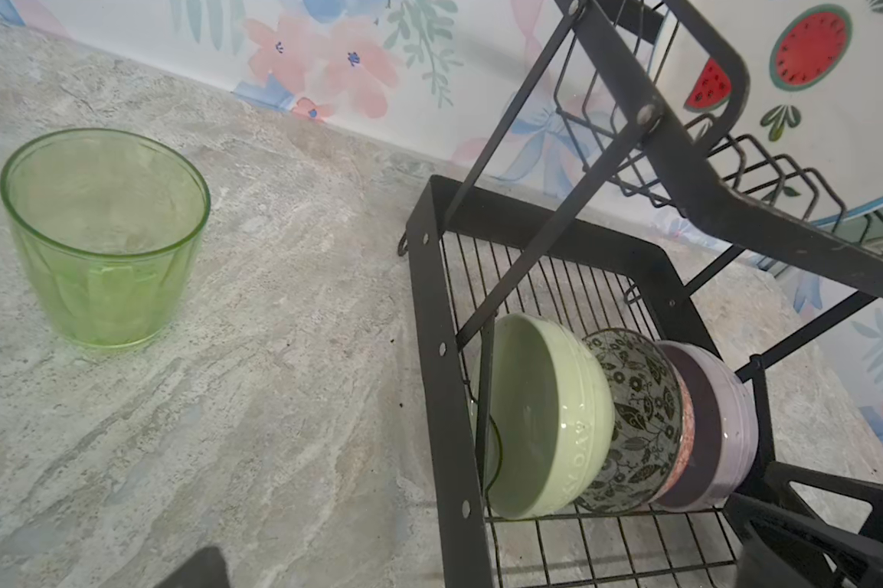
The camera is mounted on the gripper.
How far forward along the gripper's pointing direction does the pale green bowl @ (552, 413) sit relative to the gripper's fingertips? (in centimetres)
Approx. 15.7 cm.
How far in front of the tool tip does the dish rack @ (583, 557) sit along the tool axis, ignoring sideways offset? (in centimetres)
17.5 cm or so.
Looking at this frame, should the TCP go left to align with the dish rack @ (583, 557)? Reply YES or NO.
NO
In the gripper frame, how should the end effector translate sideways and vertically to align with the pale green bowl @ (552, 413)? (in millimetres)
Go 41 mm to the right and 99 mm down.
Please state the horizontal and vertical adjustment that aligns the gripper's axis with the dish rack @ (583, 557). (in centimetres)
The in-plane displacement from the gripper axis to the dish rack @ (583, 557) amounts to 7.3 cm to the right and 23.3 cm down.
